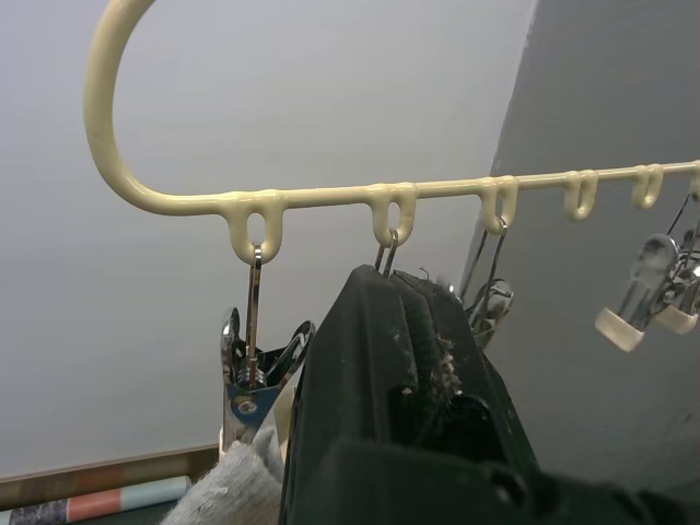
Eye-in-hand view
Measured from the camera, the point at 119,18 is 3.8 inches away.
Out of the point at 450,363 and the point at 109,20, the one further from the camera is the point at 109,20.
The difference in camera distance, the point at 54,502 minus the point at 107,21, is 28.6 inches.
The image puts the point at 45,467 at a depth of 30.8 inches.
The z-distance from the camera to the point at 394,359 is 2.5 inches.
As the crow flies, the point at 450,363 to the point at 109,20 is 4.2 inches.
